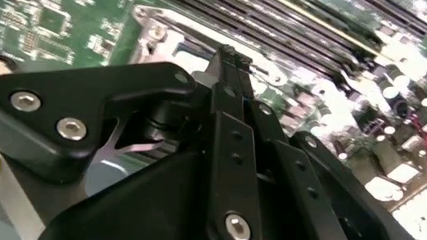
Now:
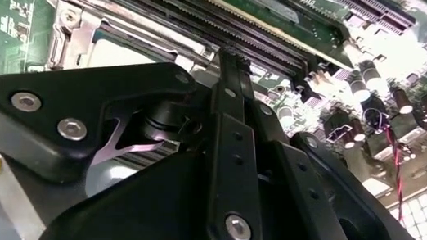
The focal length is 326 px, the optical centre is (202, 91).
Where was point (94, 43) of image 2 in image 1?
[173, 55]
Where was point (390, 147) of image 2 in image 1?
[415, 137]
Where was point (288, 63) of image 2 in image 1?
[331, 67]
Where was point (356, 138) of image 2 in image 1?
[386, 131]
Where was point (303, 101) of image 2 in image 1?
[348, 97]
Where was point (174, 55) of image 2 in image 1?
hidden
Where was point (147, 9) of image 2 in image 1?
[222, 25]
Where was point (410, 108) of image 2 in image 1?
out of view
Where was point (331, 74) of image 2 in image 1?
[371, 71]
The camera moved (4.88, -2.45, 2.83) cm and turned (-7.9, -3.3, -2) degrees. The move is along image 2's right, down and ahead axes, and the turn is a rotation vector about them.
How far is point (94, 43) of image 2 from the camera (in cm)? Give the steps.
Same point in image 1: (173, 55)
Lens distortion: small
With the camera's turn undone = (173, 55) rotated by (7.9, 3.3, 2) degrees = (193, 8)
Disparity in x = 193 - 94 = 99 px
Pixels from centre = 193 - 202 = -9 px
Depth = (focal length * move right - pixels from centre * move ahead) / disparity = (326 * 4.88 - (-9) * 2.83) / 99 = (1590.88 - (-25.47)) / 99 = 1616.35 / 99 = 16.3 cm
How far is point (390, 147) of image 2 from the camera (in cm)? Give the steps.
Same point in image 1: (415, 137)
Lens distortion: small
With the camera's turn undone = (415, 137) rotated by (7.9, 3.3, 2) degrees = (439, 101)
Disparity in x = 439 - 390 = 49 px
Pixels from centre = 439 - 202 = 237 px
Depth = (focal length * move right - pixels from centre * move ahead) / disparity = (326 * 4.88 - 237 * 2.83) / 49 = (1590.88 - 670.71) / 49 = 920.17 / 49 = 18.8 cm
